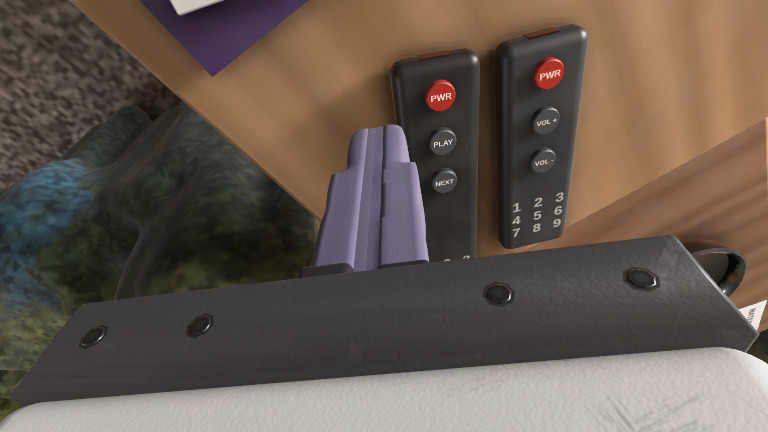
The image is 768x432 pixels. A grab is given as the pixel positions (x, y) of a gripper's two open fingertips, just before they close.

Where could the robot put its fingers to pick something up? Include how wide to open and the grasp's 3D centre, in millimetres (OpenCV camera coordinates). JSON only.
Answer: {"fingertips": [[477, 163], [582, 137]], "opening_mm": 69, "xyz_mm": [94, -42, 247]}

